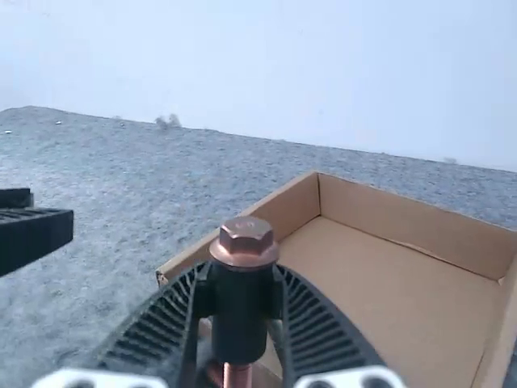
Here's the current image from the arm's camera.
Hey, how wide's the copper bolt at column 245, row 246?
I'd estimate 0.8 in.

